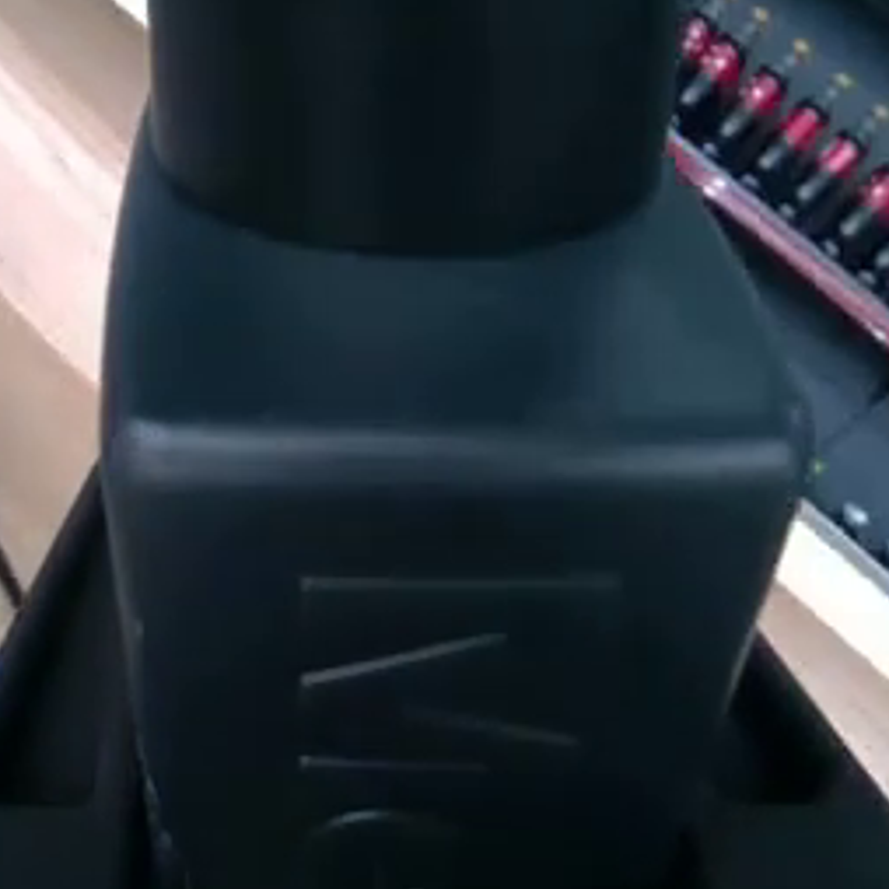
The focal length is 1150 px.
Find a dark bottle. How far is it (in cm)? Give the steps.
Location: (768, 176)
Edge pixels: (755, 190), (852, 79)
Size in pixels = sqrt((852 - 755)^2 + (190 - 79)^2) = 147 px
Actual size ≈ 21.2 cm
Distance from the camera = focal length * actual size / size in pixels = 1150 * 21.2 / 147 = 165.9 cm
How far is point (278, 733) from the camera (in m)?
0.066
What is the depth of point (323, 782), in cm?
6.9
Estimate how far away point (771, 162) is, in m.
1.683
